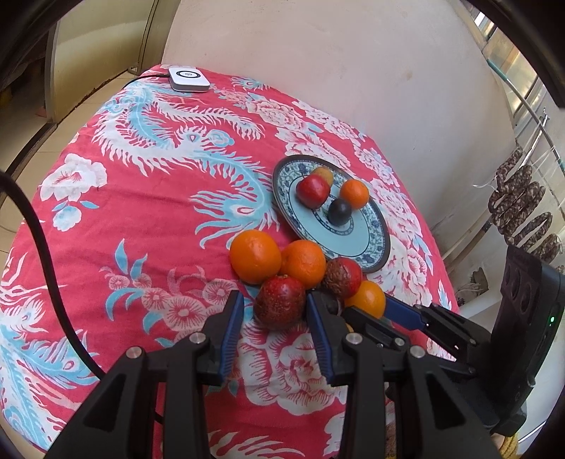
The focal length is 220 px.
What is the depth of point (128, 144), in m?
0.156
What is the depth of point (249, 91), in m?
0.330
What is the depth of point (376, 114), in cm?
43.8
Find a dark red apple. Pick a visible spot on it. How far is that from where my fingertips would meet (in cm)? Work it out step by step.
Where the fingertips would meet: at (272, 297), depth ≈ 13.1 cm
Dark red apple: at (280, 303), depth ≈ 11.3 cm
Ahead = object depth - fingertip depth = 11.3 - 13.1 = -1.8 cm
Right of the fingertips ≈ 0.4 cm
Down from the fingertips ≈ -0.2 cm
Total distance = √(ahead² + right² + down²) = √((-1.8)² + 0.4² + (-0.2)²) = 1.9 cm
